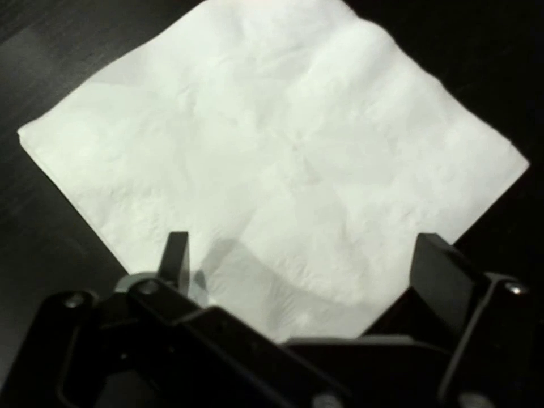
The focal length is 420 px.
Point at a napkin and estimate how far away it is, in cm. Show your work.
Location: (266, 136)
Edges: (153, 39), (402, 291)
Size in the image = sqrt((402 - 153)^2 + (291 - 39)^2) = 354 px
Real size: about 16.8 cm
Distance from the camera = focal length * real size / size in the image = 420 * 16.8 / 354 = 19.9 cm
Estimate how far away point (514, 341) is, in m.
0.088
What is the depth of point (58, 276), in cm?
17.6
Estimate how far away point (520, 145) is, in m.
0.190
